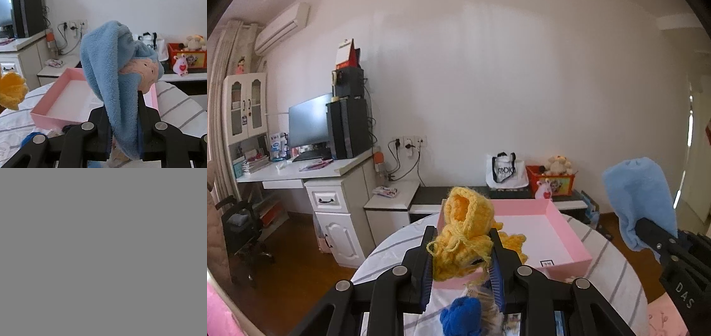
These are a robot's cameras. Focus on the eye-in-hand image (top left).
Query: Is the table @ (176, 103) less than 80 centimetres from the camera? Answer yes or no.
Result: Yes
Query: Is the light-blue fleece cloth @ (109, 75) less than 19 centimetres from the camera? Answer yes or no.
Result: Yes
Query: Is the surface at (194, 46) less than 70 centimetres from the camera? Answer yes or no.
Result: No
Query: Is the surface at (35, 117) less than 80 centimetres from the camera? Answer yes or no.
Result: Yes
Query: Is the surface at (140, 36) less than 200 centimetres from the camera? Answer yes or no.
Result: Yes
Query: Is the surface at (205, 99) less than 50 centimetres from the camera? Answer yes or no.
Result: No
